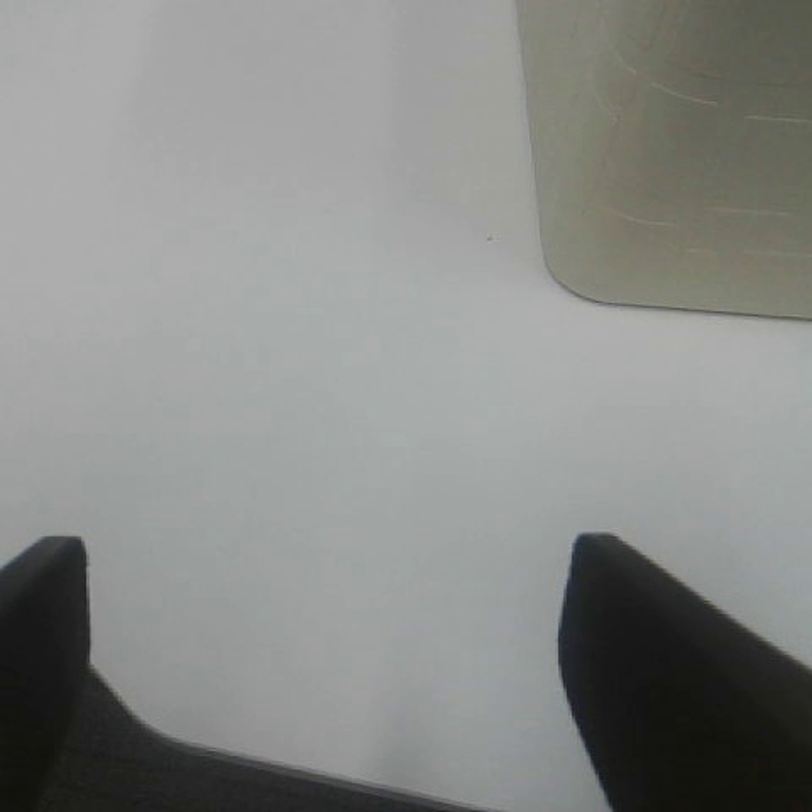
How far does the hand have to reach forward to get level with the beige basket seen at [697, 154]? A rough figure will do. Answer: 23 cm
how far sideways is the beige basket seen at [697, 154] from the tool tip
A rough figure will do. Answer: 15 cm to the right
